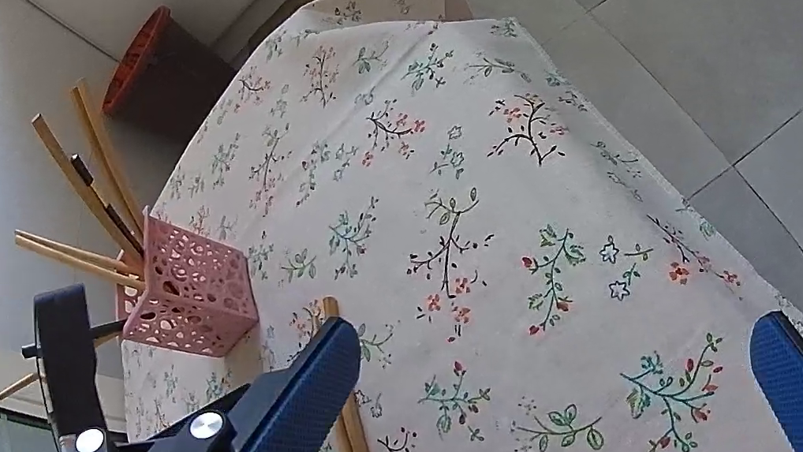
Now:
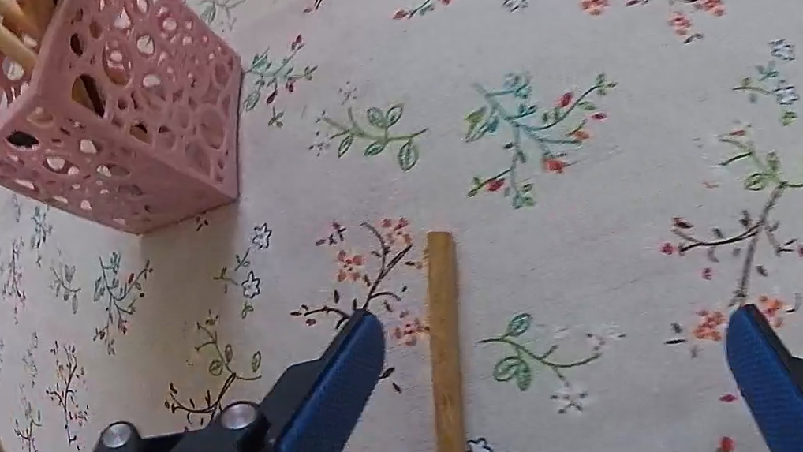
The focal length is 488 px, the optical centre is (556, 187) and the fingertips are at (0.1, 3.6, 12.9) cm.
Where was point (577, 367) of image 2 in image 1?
[385, 342]
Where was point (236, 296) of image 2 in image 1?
[265, 365]
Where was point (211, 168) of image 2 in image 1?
[239, 308]
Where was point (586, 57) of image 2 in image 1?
[367, 190]
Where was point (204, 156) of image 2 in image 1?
[234, 303]
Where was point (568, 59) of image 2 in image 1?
[360, 195]
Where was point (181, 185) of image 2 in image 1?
[228, 319]
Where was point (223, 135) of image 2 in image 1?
[243, 291]
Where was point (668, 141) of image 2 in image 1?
[403, 218]
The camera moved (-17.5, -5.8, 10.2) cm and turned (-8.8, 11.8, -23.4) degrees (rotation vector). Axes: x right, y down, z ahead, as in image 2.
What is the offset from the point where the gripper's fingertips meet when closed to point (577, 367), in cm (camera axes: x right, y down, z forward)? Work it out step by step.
Same point in image 1: (385, 342)
Lens distortion: too large to triangulate
Depth by eye ≈ 13.6 cm
Right of the camera ≈ 0.6 cm
Down from the camera ≈ 5.3 cm
From the fingertips = (right, down, depth) - fingertips = (0.6, 5.3, 13.6) - (0.1, 3.6, 12.9) = (0.5, 1.7, 0.7) cm
Is that point where the fingertips would close? maybe
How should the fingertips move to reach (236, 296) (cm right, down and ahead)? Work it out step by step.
Same point in image 1: (265, 365)
Lens distortion: too large to triangulate
Depth by eye ≈ 14.6 cm
Right of the camera ≈ -11.6 cm
Down from the camera ≈ 4.0 cm
From the fingertips = (right, down, depth) - fingertips = (-11.6, 4.0, 14.6) - (0.1, 3.6, 12.9) = (-11.7, 0.4, 1.7) cm
Is that point where the fingertips would close? no
